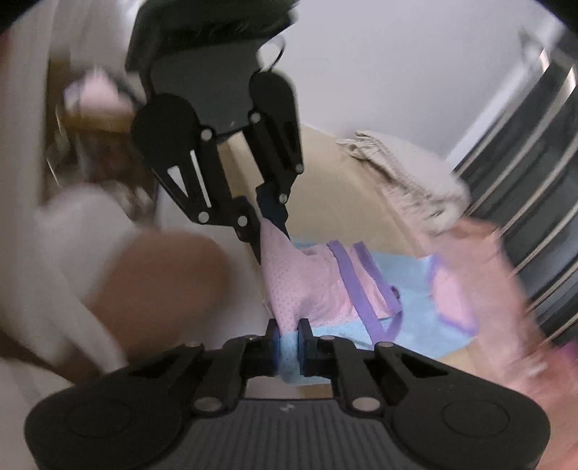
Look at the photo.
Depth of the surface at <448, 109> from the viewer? The depth is 69.8 centimetres.
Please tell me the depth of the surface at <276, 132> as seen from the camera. Around 18.2 centimetres.
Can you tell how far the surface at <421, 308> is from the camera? Looks like 32.1 centimetres.
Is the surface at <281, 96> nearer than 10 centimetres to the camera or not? No
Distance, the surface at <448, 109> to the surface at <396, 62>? approx 32.1 centimetres
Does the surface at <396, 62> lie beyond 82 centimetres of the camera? No
